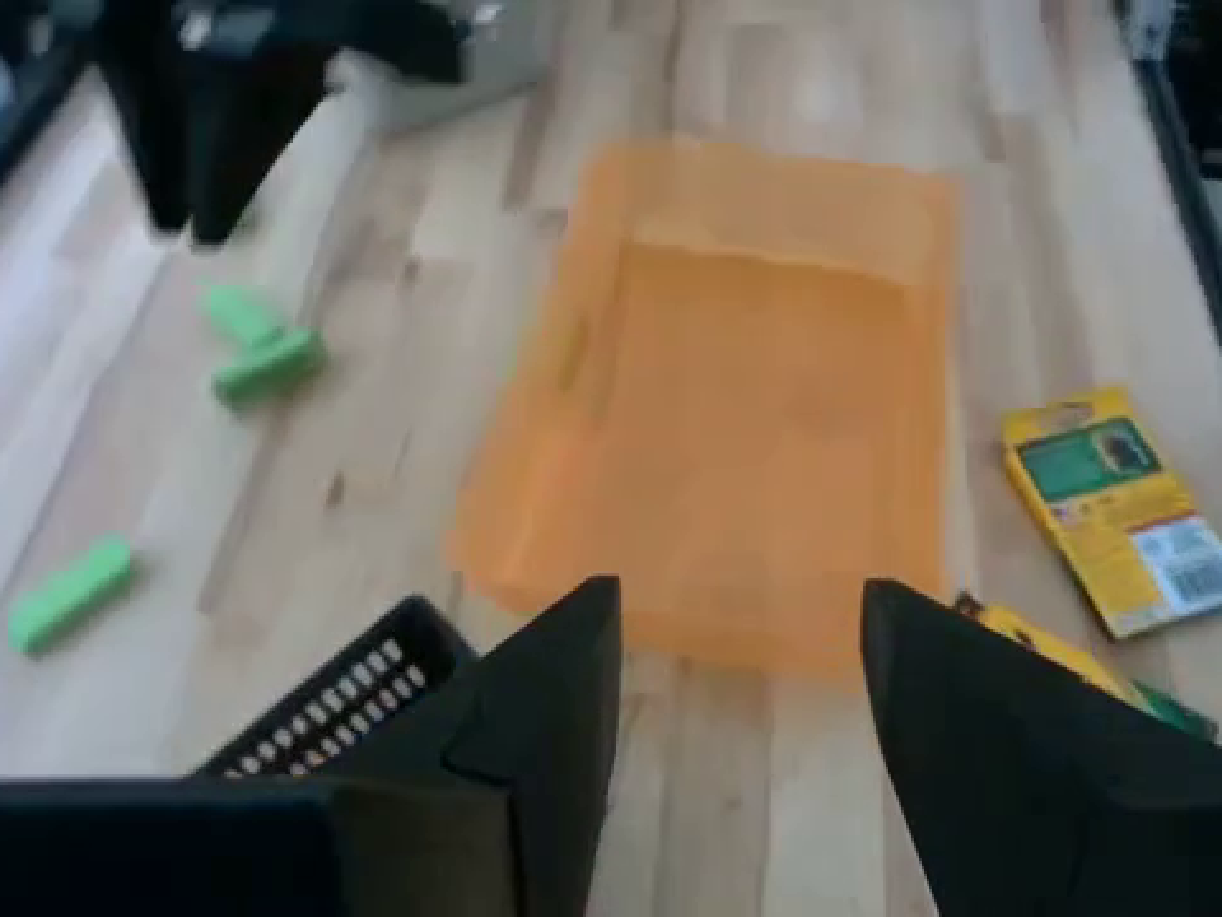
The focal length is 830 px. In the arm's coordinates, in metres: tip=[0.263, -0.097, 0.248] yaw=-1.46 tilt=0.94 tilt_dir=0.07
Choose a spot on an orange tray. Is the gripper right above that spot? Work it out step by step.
Orange tray: at (737, 411)
Going straight down, the gripper lands at: (657, 874)
Gap right in the image: about 0.037 m
Gap up in the image: about 0.210 m
Image right, in the arm's axes = (cos(yaw), sin(yaw)) = (cos(-1.46), sin(-1.46)) = (0.111, -0.994)
Image up, in the arm's axes = (-sin(yaw), cos(yaw)) = (0.994, 0.111)
Move = gap right * image right + gap up * image up = 0.037 * (0.111, -0.994) + 0.210 * (0.994, 0.111) = (0.213, -0.013) m
New position = tip + move = (0.263, -0.097) + (0.213, -0.013) = (0.476, -0.110) m
Length of the move = sqrt(0.213^2 + (-0.013)^2) = 0.213 m
Lined up (within 0.02 m)? 0.213 >= 0.02, so no
